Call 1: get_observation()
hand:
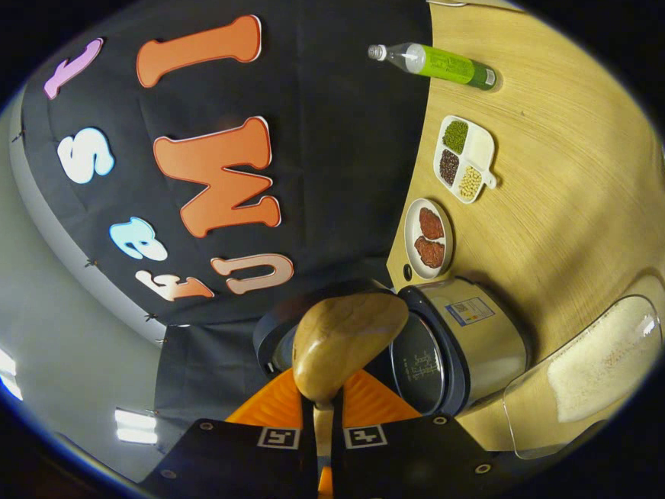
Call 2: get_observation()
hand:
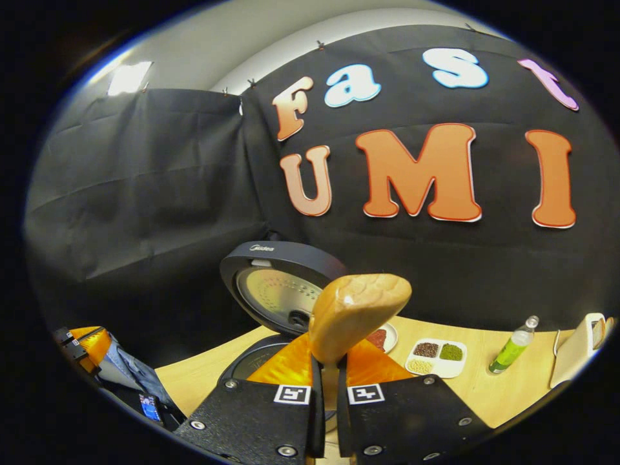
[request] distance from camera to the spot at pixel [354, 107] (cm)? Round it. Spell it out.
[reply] Fifty-seven centimetres
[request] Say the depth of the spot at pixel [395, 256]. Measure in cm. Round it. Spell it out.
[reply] Sixty-three centimetres
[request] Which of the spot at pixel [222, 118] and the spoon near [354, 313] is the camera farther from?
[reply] The spot at pixel [222, 118]
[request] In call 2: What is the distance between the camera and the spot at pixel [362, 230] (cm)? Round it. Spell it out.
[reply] Sixty-nine centimetres
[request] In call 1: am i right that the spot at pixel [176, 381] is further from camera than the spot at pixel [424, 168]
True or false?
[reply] True
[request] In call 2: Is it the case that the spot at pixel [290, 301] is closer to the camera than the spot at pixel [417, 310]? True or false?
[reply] True
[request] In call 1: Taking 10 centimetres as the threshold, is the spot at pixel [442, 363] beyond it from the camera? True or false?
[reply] True
